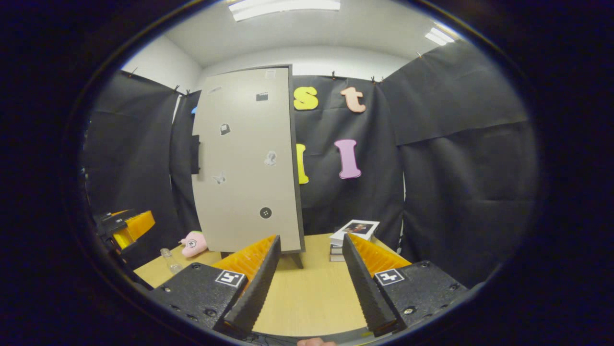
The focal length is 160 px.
Taking depth into account, the pink plush toy near (194, 244) and the books near (356, 229) are 32 inches apart.
Taking depth into account, the spot at pixel (265, 245) and the cabinet near (247, 168) are 14 inches apart.
Taking depth into account, the spot at pixel (379, 137) and the spot at pixel (358, 266) are 45 inches apart.
Taking depth into account, the spot at pixel (405, 263) and the spot at pixel (310, 93) are 49 inches apart.
Taking depth into account, the spot at pixel (333, 154) and the spot at pixel (288, 203) are 25 inches apart.
When the spot at pixel (379, 137) and the spot at pixel (288, 203) are compared by camera distance, the farther is the spot at pixel (379, 137).
From the look of it, the spot at pixel (333, 154) is 40 inches from the camera.
The depth of the books near (356, 229) is 27 inches.
